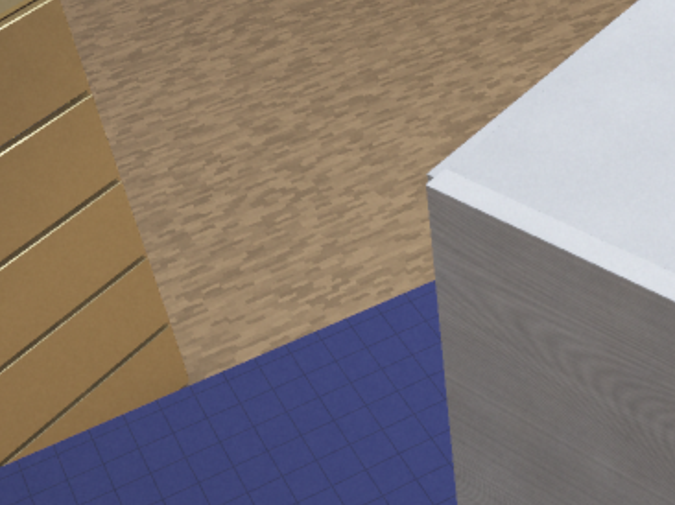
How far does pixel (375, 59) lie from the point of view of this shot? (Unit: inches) 90.2
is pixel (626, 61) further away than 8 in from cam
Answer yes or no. Yes
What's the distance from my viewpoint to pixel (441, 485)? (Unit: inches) 30.1
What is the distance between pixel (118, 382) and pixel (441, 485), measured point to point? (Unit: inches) 35.6
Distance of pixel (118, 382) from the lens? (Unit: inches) 62.6
